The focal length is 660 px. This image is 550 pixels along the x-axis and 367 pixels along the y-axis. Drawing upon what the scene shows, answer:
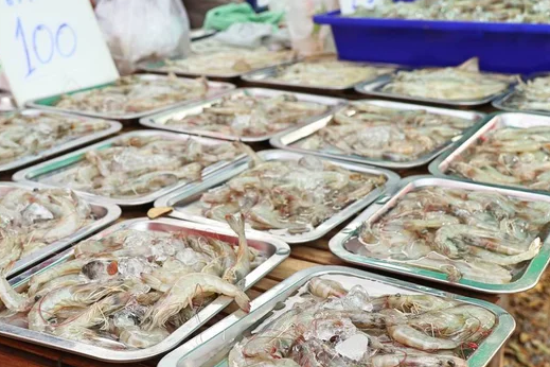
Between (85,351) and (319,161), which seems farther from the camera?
(319,161)

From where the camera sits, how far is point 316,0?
4239mm

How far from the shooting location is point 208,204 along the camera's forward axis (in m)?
2.26

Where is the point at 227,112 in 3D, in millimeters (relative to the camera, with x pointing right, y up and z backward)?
(-225, 332, -3134)

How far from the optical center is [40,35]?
3.42 metres

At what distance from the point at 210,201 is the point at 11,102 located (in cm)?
180

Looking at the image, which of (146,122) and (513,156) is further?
(146,122)

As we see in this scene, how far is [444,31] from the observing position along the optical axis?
11.9 feet

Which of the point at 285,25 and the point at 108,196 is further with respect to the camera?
the point at 285,25

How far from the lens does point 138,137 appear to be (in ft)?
9.35

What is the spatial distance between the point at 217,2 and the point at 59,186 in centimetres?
424

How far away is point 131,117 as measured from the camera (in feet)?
10.2

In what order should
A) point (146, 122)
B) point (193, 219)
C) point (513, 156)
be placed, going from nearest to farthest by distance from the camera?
1. point (193, 219)
2. point (513, 156)
3. point (146, 122)

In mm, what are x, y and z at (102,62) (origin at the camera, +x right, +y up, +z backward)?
(-979, 687, -3773)

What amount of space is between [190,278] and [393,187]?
0.92m

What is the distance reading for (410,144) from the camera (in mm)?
2590

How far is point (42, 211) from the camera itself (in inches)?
83.8

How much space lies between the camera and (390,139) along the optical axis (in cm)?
264

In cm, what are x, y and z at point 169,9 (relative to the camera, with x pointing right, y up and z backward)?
(-65, 107, -411)

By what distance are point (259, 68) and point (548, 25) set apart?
5.20ft

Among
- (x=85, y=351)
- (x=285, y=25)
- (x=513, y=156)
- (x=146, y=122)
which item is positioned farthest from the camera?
(x=285, y=25)

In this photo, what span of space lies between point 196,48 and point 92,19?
1.02 m

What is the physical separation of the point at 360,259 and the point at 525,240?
499mm
